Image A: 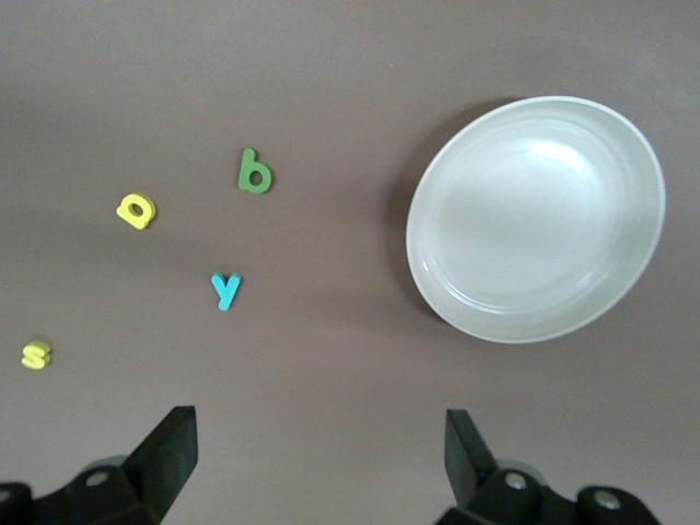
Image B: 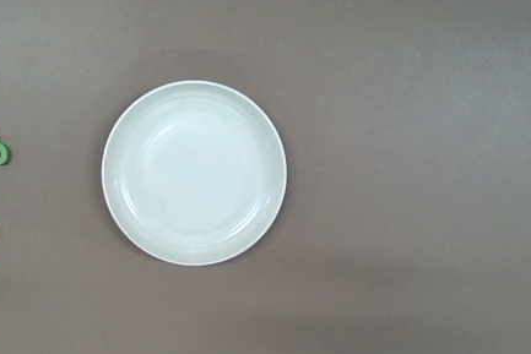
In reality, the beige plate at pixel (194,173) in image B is 7.9 inches wide.
